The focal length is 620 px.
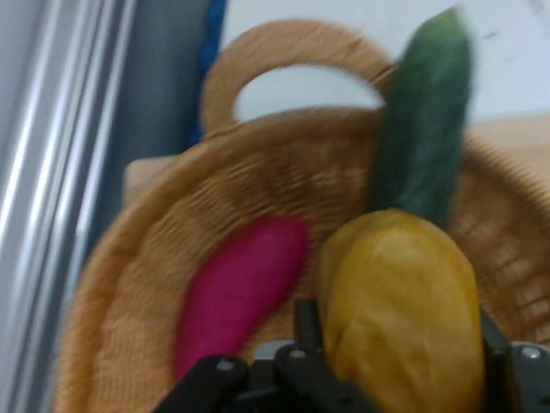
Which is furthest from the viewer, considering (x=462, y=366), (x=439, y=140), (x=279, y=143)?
(x=279, y=143)

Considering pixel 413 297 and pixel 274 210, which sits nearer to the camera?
pixel 413 297

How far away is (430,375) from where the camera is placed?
134 mm

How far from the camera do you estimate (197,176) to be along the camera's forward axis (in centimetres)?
30.0

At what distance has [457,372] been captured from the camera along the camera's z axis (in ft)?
0.447

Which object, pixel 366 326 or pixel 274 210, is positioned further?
pixel 274 210

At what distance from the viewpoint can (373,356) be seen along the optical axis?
137 mm

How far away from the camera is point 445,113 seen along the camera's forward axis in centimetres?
21.0

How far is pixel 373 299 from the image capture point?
0.142 m

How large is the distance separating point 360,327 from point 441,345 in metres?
0.018

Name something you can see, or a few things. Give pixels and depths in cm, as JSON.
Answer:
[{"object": "rounded yellow vegetable", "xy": [402, 318], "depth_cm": 13.9}]

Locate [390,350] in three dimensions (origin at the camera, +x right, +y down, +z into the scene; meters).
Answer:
(0.025, 0.032, 0.137)

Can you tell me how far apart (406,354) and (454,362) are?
11 mm

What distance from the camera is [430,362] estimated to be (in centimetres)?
13.5

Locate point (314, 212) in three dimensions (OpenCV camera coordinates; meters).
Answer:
(0.020, 0.003, 0.313)

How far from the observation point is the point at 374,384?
0.135m

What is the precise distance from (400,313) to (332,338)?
0.65 inches
